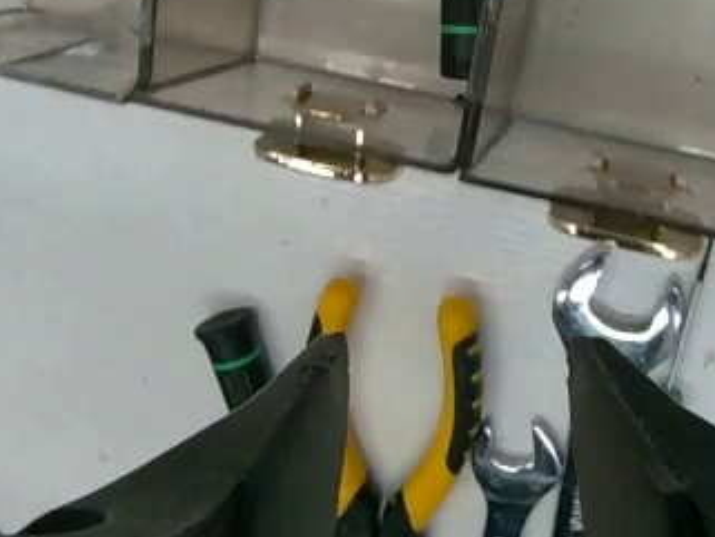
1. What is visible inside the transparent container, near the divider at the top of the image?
A dark cylindrical object with a green band
2. Between the surface at <65, 85> and the bins at <678, 159>, what's the distance?
156 mm
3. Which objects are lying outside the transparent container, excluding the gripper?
Yellow-and-black-handled tool, two wrenches, dark cylindrical object with green band
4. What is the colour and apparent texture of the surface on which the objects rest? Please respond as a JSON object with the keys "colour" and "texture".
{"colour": "white", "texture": "smooth"}
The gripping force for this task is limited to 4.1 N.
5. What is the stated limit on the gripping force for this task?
4.1 N
6. From the camera's point of view, is the bins at <678, 159> more than 500 mm away?
no
